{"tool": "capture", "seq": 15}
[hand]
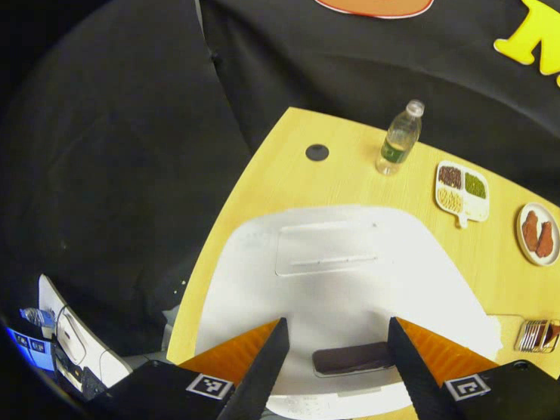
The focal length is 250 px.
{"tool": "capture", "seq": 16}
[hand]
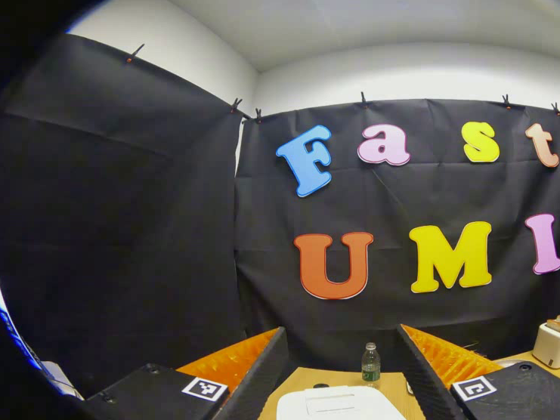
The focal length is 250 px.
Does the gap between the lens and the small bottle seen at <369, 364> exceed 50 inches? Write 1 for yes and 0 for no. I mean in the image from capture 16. 0
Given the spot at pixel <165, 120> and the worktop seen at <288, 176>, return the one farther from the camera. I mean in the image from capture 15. spot at pixel <165, 120>
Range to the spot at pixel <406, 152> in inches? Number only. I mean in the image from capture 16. 34.2
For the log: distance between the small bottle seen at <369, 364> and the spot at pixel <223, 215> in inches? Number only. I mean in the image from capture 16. 32.3
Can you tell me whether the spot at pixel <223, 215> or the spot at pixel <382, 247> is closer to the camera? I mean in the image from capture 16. spot at pixel <382, 247>
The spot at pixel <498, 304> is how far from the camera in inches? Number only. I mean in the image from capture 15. 11.6
